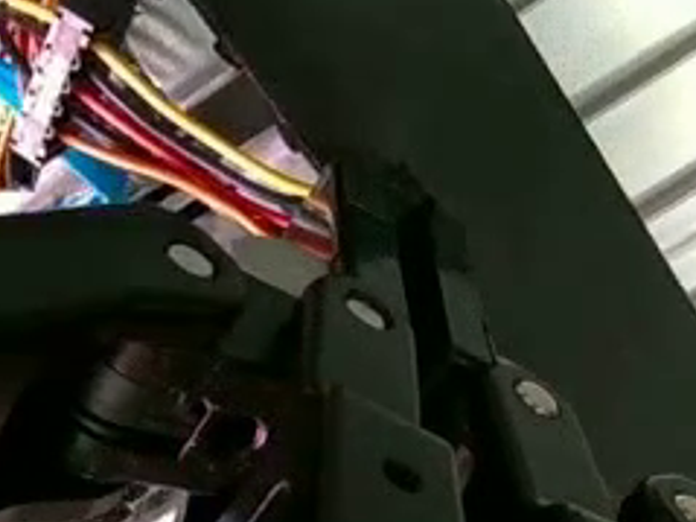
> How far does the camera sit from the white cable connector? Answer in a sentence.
It's roughly 16.3 cm from the lens.
